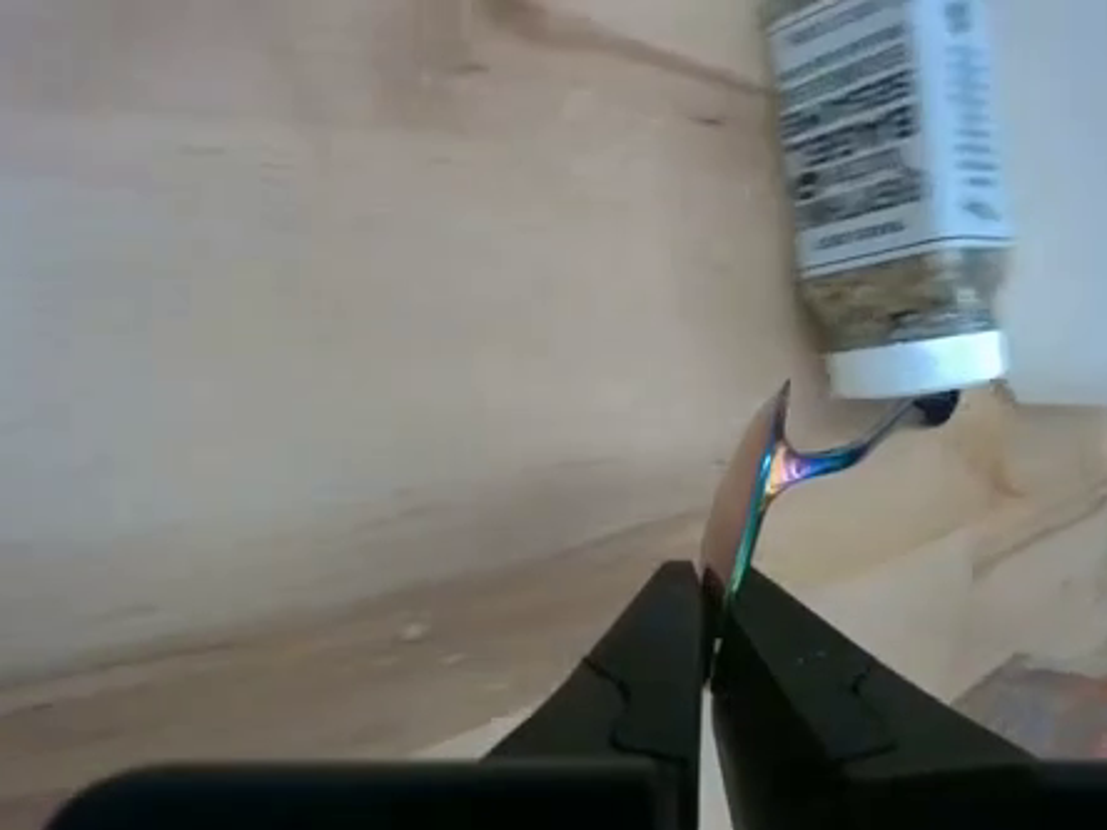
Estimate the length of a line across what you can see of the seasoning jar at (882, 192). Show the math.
Real size: about 5.1 cm
Edges: (792, 203), (1000, 178)
Size in pixels = sqrt((1000 - 792)^2 + (203 - 178)^2) = 209 px
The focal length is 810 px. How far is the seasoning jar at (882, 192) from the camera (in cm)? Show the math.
Depth = focal length * real size / size in pixels = 810 * 5.1 / 209 = 19.8 cm
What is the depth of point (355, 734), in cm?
12.3
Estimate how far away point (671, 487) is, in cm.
17.7
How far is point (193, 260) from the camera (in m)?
0.11
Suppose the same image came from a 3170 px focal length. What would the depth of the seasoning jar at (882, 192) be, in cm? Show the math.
Depth = focal length * real size / size in pixels = 3170 * 5.1 / 209 = 77.4 cm
